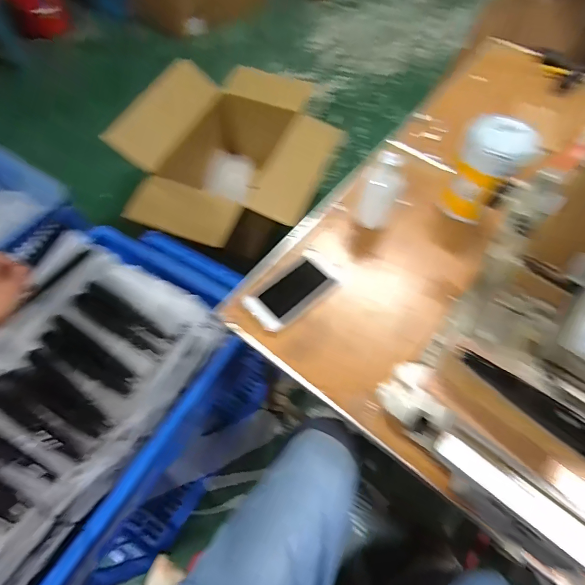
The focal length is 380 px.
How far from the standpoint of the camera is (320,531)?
0.499m

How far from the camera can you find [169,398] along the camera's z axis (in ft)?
2.038

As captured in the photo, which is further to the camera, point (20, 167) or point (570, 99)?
point (20, 167)

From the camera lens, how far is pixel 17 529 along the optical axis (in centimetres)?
45.2

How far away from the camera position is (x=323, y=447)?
523mm

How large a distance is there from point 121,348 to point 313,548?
388 mm

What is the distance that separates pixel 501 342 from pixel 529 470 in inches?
6.69

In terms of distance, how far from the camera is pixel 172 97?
131.6cm

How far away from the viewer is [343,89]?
2.038 metres

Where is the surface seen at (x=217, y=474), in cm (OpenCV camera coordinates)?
(-21.2, 51.4, 107.8)

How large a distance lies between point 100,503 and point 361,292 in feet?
1.666

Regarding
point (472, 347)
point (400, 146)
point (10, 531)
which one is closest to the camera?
point (472, 347)

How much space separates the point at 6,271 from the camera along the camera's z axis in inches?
20.03

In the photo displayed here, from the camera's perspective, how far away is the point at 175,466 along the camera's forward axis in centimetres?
107.5

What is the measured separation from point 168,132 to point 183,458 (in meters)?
1.085

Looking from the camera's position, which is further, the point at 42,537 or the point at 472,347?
the point at 42,537

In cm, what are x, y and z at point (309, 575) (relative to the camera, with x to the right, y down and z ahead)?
(2.1, 36.1, 48.5)

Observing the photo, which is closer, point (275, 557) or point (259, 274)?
point (275, 557)

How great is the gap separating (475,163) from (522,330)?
0.349 m

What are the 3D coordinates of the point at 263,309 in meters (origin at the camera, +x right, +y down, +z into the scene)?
(-0.046, 0.027, 0.605)

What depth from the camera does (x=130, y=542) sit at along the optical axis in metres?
0.962

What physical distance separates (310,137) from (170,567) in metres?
1.307

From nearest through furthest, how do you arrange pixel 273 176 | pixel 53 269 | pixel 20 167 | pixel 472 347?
pixel 472 347 → pixel 53 269 → pixel 20 167 → pixel 273 176
